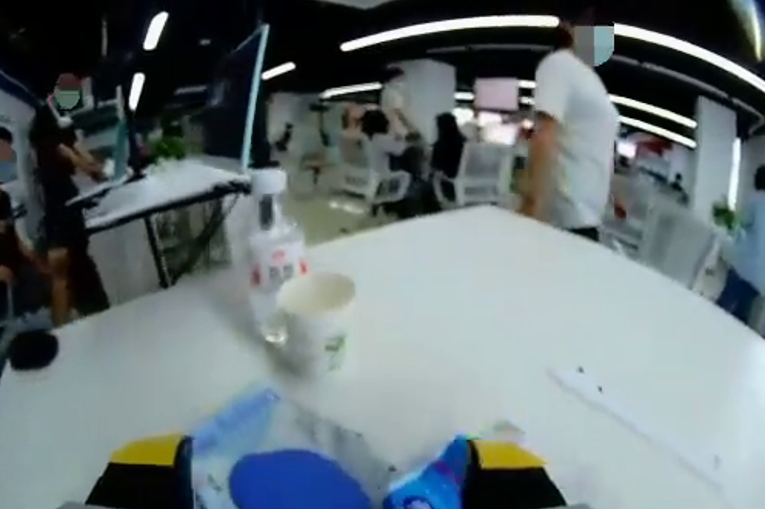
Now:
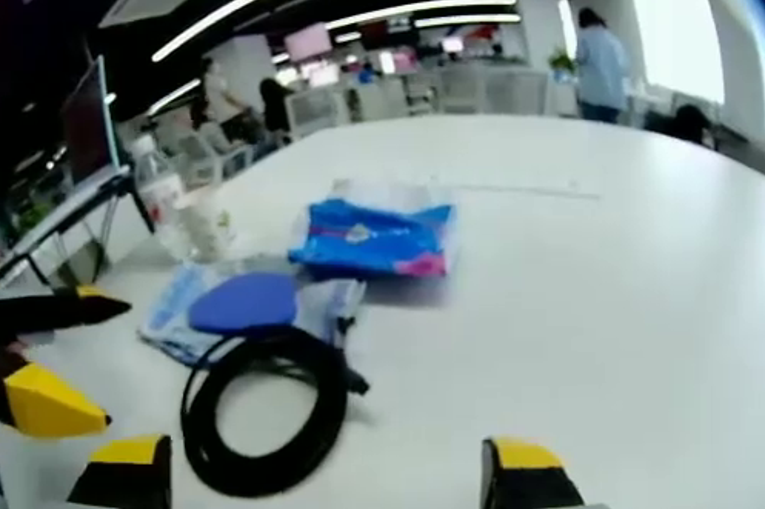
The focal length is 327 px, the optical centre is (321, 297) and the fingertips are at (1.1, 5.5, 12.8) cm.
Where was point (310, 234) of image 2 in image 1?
[417, 473]
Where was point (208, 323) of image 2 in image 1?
out of view
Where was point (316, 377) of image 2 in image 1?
out of view
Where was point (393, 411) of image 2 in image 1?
out of view
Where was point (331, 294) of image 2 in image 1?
out of view
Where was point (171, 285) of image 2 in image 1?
[234, 402]
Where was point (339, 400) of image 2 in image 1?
out of view
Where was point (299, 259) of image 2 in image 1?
out of view
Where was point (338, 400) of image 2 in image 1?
out of view
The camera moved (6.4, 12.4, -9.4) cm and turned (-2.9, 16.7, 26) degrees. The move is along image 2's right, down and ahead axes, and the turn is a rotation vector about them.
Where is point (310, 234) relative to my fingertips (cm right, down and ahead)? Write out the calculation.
Match in image 1: (417, 473)
Lens distortion: large, but it has little effect on this depth
Without the rotation = (417, 473) rotated by (2.9, -16.7, -26) degrees = (378, 408)
Shift in y = 408 - 234 = 174 px
Pixels from centre = 408 - 297 = 111 px
Depth = (focal length * move down - pixels from centre * move ahead) / shift = (327 * 12.4 - 111 * (-9.4)) / 174 = (4054.8 - (-1043.4)) / 174 = 5098.2 / 174 = 29.3 cm
Right of the camera = (x - centre x) * depth / focal length = (310 - 321) * 29.3 / 327 = -1.0 cm
Down from the camera = (y - centre y) * depth / focal length = (234 - 297) * 29.3 / 327 = -5.6 cm
From the fingertips = (right, down, depth) - fingertips = (-1.0, -5.6, 29.3) - (1.1, 5.5, 12.8) = (-2.1, -11.1, 16.5) cm
Between the fingers? no
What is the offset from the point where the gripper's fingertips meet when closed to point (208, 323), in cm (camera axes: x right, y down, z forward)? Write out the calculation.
Match in image 1: out of view, so can't triangulate
Estimated depth ~ 26.5 cm
Right of the camera ~ -9.6 cm
Down from the camera ~ 2.2 cm
From the fingertips = (right, down, depth) - fingertips = (-9.6, 2.2, 26.5) - (1.1, 5.5, 12.8) = (-10.7, -3.3, 13.7) cm
Between the fingers? no
